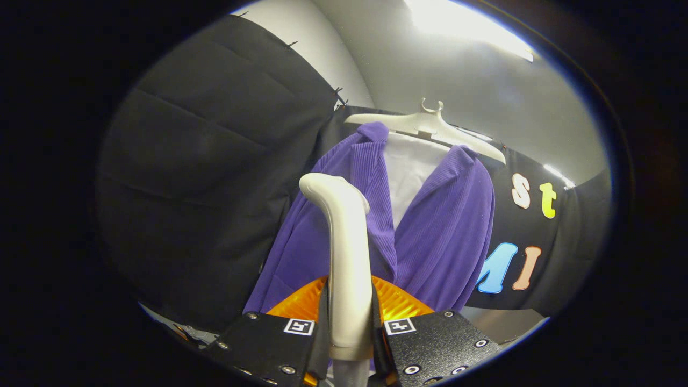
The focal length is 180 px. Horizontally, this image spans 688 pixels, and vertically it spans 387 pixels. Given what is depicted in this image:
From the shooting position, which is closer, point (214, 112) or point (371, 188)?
point (371, 188)

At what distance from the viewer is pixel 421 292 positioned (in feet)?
0.697

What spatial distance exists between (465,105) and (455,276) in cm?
295.0

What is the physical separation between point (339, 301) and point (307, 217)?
0.223 metres

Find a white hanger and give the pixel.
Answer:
(430, 126)

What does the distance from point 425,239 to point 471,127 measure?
3194 millimetres

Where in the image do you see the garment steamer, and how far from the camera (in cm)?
(348, 252), 11.9 cm

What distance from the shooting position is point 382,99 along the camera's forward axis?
2699 mm

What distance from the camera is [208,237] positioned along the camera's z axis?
1.916 ft

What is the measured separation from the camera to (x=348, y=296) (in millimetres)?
96

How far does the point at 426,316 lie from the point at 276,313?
0.083m

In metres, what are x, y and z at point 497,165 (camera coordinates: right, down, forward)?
(0.329, -0.088, 0.280)

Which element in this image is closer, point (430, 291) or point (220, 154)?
point (430, 291)

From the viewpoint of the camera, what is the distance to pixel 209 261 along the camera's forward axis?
576 millimetres

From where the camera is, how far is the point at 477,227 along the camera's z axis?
0.749 feet

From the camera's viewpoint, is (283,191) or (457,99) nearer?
(283,191)

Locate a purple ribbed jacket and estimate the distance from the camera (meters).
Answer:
(430,236), 0.243 meters

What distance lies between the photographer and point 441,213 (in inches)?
9.75

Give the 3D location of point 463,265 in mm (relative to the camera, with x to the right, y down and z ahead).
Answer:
(178, 117, 217)

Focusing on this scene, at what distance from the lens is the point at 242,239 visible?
0.703m
